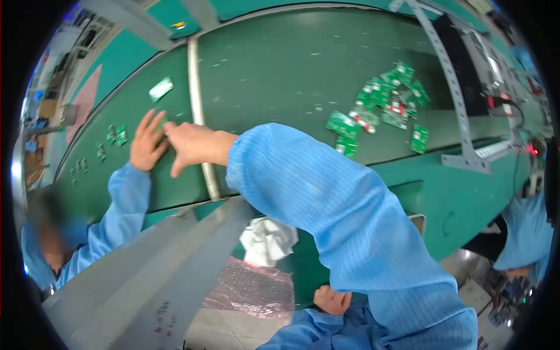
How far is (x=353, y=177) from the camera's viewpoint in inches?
7.20

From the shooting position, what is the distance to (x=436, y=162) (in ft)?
1.02

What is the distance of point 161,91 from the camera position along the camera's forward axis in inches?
11.93

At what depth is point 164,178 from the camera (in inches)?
13.54

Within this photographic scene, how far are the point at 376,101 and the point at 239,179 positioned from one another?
0.973 feet

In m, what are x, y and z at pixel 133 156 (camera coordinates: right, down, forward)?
(-0.347, -0.056, 0.289)

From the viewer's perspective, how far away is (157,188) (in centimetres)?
33.8

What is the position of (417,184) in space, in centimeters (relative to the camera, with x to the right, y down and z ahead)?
(29.1, 0.6, 32.3)

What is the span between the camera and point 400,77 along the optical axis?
28.5cm

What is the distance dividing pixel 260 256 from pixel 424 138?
432 millimetres

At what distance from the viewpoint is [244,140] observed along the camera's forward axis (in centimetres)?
19.5

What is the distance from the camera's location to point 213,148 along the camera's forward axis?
22.0 cm

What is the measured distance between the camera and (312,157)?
194 millimetres

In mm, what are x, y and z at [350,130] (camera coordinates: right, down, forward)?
(120, -96, 311)
